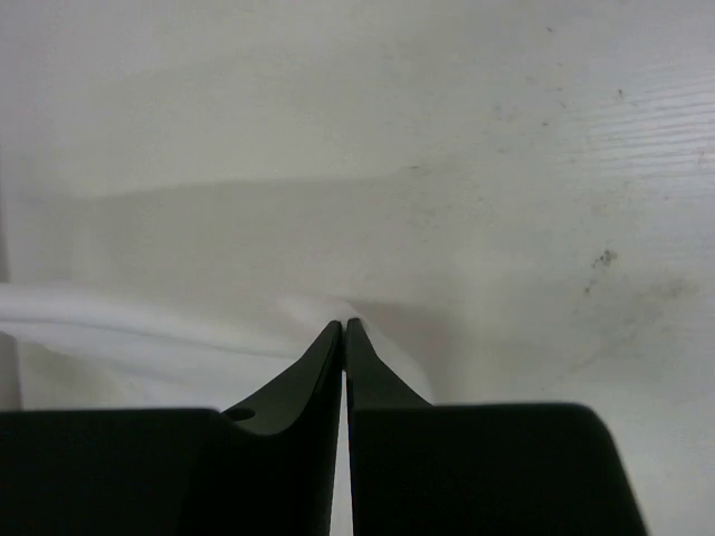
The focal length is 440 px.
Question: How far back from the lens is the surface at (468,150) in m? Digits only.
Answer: 0.249

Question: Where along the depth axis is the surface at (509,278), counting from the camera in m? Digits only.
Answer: 0.243

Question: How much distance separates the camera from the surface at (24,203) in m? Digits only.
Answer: 0.568

